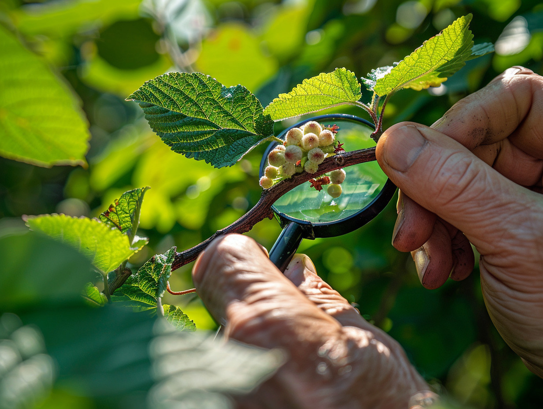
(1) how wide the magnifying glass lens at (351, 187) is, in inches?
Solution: 1.8in
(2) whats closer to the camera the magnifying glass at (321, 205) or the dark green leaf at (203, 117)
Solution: The dark green leaf
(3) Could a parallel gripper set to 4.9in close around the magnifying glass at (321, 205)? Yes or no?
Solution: Yes
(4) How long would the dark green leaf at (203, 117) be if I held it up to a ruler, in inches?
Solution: 2.0in
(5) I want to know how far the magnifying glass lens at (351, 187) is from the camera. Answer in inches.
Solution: 8.6in
